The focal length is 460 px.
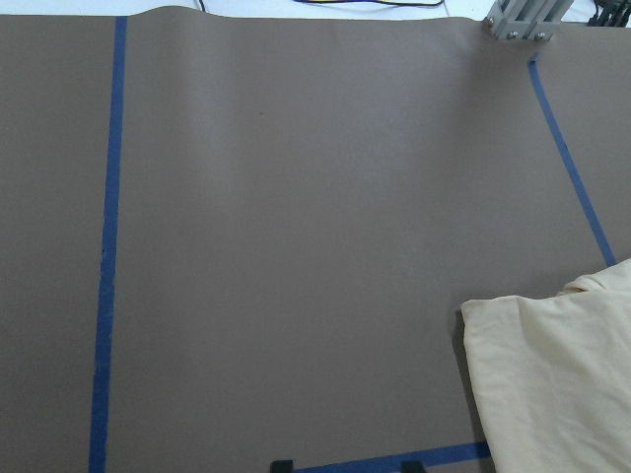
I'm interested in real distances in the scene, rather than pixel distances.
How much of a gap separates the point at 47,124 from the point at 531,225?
16.01 inches

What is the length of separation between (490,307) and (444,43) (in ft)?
0.919

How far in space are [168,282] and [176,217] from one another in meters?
0.052

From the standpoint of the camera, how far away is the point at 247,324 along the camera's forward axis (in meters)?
0.321

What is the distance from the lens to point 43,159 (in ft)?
1.162

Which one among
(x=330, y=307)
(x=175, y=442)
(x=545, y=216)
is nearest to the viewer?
(x=175, y=442)

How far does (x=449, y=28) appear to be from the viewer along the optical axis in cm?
47.9

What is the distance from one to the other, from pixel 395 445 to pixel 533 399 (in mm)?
105

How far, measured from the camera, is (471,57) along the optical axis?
46.5 centimetres

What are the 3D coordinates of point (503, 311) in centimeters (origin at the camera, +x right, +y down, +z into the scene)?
(14.1, 5.5, 34.4)

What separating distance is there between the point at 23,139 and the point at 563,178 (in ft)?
1.502

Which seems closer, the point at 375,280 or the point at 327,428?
the point at 327,428

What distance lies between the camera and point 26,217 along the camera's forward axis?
0.332 meters

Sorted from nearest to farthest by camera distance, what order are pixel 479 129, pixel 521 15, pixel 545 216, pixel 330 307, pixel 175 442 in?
1. pixel 175 442
2. pixel 330 307
3. pixel 545 216
4. pixel 479 129
5. pixel 521 15

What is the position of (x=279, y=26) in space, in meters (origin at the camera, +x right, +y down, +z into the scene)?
(-0.036, -0.209, 0.448)

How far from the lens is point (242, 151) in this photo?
38.2 centimetres

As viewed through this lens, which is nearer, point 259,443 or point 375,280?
point 259,443

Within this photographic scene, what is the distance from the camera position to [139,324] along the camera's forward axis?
311 mm

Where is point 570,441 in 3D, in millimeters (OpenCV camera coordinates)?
(173, 138, 311)

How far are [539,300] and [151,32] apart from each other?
1.341 ft

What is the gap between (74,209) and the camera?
0.340m

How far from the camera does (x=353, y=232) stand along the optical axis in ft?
1.193

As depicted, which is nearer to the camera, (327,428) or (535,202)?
(327,428)
